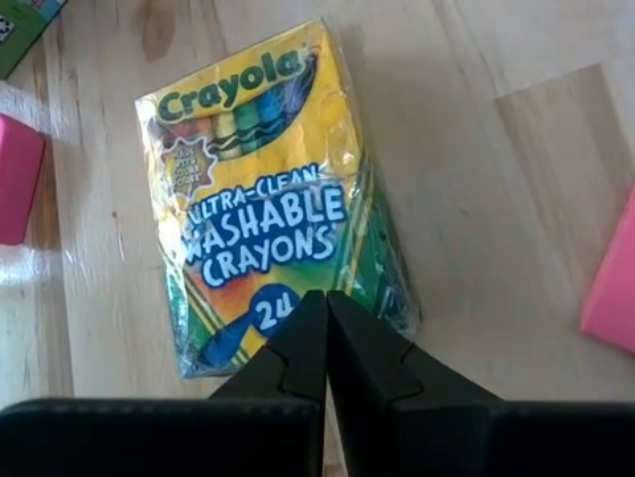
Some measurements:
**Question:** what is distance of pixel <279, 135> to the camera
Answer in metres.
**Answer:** 0.129 m.

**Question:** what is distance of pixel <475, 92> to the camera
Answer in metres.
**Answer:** 0.147 m.

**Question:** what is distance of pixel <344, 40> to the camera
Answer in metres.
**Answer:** 0.163 m.

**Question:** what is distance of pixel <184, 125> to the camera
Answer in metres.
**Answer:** 0.138 m.

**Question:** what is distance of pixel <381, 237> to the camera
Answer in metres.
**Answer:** 0.118 m.

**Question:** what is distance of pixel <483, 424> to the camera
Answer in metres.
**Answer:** 0.038 m.

